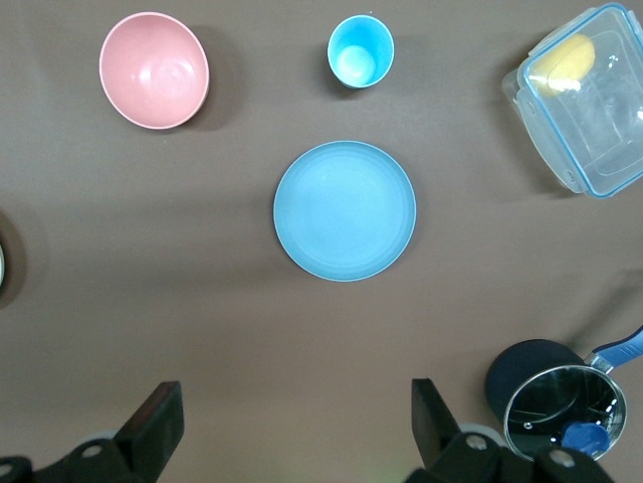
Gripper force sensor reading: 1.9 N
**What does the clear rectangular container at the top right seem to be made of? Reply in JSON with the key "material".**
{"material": "plastic"}

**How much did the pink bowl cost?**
The photo can't show what the pink bowl cost, so I can't tell.

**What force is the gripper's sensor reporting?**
The gripper's force sensor is reporting 1.9 N.

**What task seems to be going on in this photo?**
A robot gripper seems to be positioned over a surface to pick up or arrange kitchenware.

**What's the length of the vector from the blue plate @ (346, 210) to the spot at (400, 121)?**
0.144 metres.

